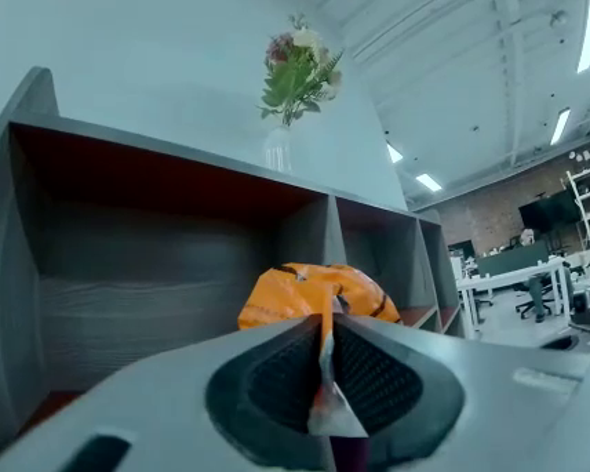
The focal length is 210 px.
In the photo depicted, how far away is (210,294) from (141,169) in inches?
6.47

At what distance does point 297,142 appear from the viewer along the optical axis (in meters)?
0.432

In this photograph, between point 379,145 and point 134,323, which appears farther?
point 379,145

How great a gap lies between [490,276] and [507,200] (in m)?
2.880

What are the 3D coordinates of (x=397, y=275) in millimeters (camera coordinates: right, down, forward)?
(247, 99, 467)

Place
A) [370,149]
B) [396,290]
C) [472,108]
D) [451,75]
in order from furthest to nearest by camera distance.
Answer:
[472,108] → [451,75] → [370,149] → [396,290]

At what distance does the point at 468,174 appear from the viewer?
135.27 inches

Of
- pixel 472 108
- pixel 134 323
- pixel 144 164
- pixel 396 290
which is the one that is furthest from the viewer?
pixel 472 108

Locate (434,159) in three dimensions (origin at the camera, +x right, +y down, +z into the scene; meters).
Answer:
(2.393, -1.295, 2.955)

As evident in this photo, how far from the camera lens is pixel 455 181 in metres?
3.648

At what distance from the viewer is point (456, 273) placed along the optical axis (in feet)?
6.851

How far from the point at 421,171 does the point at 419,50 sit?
8.203 feet

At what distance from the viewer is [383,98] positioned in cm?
183.3

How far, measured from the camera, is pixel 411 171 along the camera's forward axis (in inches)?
132.19

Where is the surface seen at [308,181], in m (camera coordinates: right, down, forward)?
(0.014, -0.061, 0.226)

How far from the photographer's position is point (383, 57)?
4.465 feet

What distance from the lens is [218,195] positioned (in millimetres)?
212

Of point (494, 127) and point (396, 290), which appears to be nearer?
point (396, 290)

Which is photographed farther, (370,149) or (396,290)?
(370,149)

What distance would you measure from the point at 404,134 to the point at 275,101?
2.855 metres

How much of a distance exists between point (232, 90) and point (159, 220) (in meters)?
0.295

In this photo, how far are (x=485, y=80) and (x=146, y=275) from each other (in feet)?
10.175

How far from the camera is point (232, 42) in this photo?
0.376m
